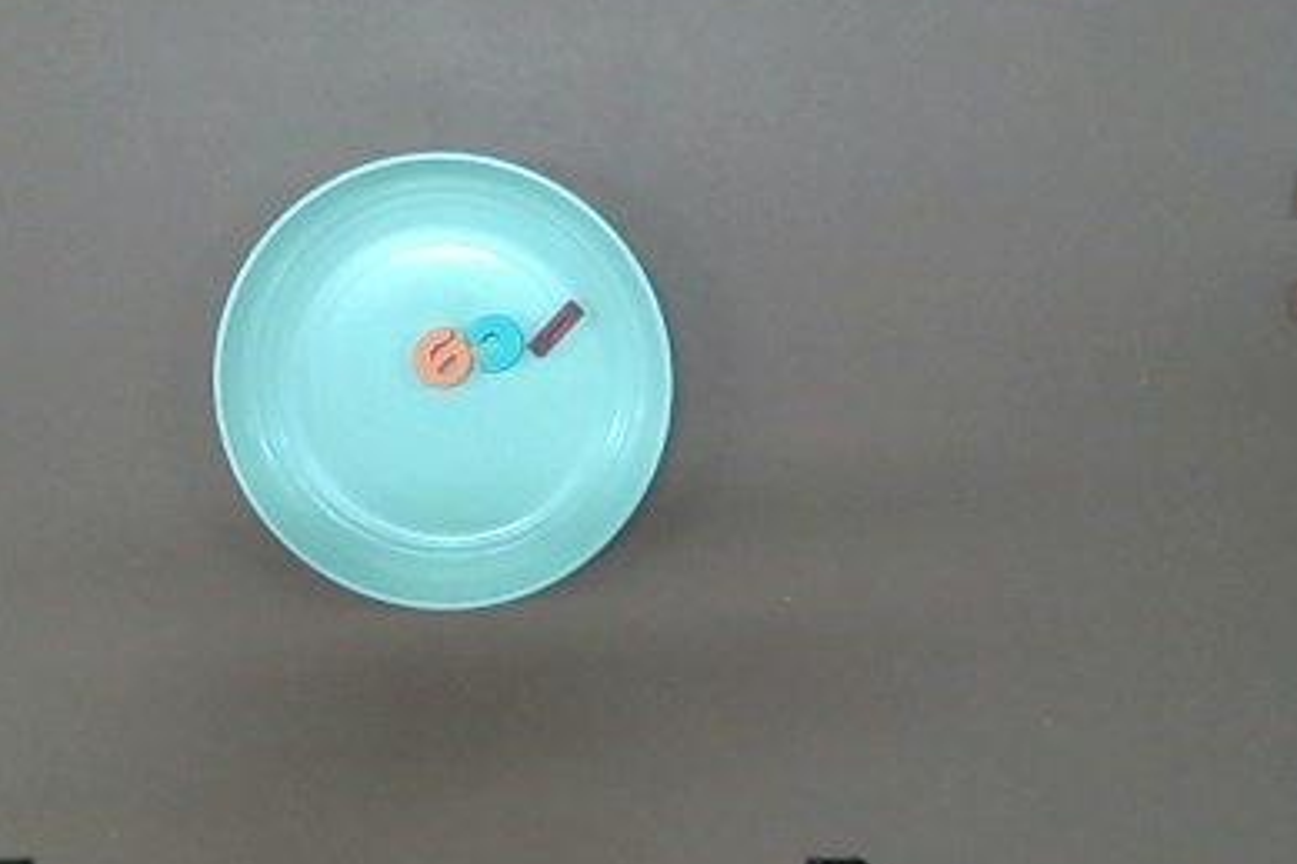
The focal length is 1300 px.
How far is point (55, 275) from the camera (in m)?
0.58
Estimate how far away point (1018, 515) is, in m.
0.58
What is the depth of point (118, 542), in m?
0.59
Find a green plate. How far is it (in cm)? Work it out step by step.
Position in the image: (331, 468)
Opposite edges: (215, 381), (675, 381)
Size in pixels = 675 - 215 = 460 px
Physical size ~ 19.8 cm
Depth = focal length * physical size / size in pixels = 1300 * 19.8 / 460 = 56.0 cm
